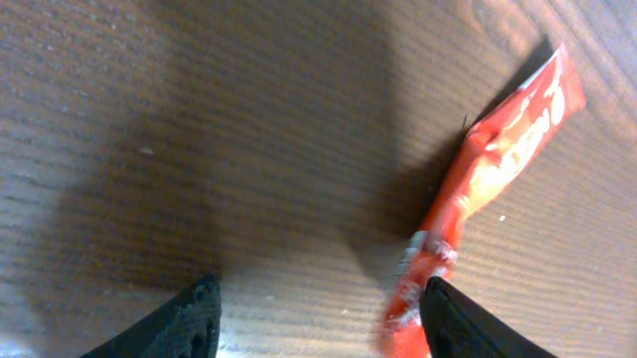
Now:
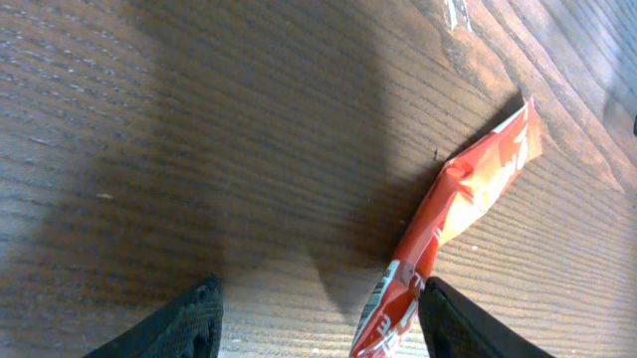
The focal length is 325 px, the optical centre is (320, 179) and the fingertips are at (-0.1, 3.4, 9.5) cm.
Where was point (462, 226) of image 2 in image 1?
[491, 193]
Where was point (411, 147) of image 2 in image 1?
[441, 113]
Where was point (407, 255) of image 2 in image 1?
[432, 225]
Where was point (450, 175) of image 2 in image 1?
[474, 141]
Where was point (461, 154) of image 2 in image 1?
[486, 118]
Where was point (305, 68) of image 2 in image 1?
[337, 27]
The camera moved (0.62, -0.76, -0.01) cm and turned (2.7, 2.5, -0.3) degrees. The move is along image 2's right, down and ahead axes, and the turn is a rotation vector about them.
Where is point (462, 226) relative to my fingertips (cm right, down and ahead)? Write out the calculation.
In image 1: (491, 193)
Lens distortion: small
Without the rotation = (491, 193) rotated by (-2.7, -2.5, 0.3) degrees = (474, 209)
Disparity in y = 209 - 226 = -17 px
Pixels from centre = 209 - 179 = 30 px
Depth = (focal length × move down - pixels from centre × move ahead) / disparity = (325 × (-0.76) - 30 × (-0.01)) / (-17) = (-247 - (-0.3)) / (-17) = -246.7 / (-17) = 14.5 cm
Right of the camera = (x - centre x) × depth / focal length = (462 - 320) × 14.5 / 325 = 6.3 cm
Down from the camera = (y - centre y) × depth / focal length = (226 - 179) × 14.5 / 325 = 2.1 cm
From the fingertips = (right, down, depth) - fingertips = (6.3, 2.1, 14.5) - (-0.1, 3.4, 9.5) = (6.4, -1.3, 5.0) cm
If I closed now, would that point be between the fingertips? no
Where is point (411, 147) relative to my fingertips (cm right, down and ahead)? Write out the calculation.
In image 1: (441, 113)
Lens distortion: small
Without the rotation = (441, 113) rotated by (-2.7, -2.5, 0.3) degrees = (424, 130)
Disparity in y = 130 - 147 = -17 px
Pixels from centre = 130 - 179 = -49 px
Depth = (focal length × move down - pixels from centre × move ahead) / disparity = (325 × (-0.76) - (-49) × (-0.01)) / (-17) = (-247 - 0.49) / (-17) = -247.49 / (-17) = 14.6 cm
Right of the camera = (x - centre x) × depth / focal length = (411 - 320) × 14.6 / 325 = 4.1 cm
Down from the camera = (y - centre y) × depth / focal length = (147 - 179) × 14.6 / 325 = -1.4 cm
From the fingertips = (right, down, depth) - fingertips = (4.1, -1.4, 14.6) - (-0.1, 3.4, 9.5) = (4.2, -4.8, 5.1) cm
If I closed now, would that point be between the fingertips? no
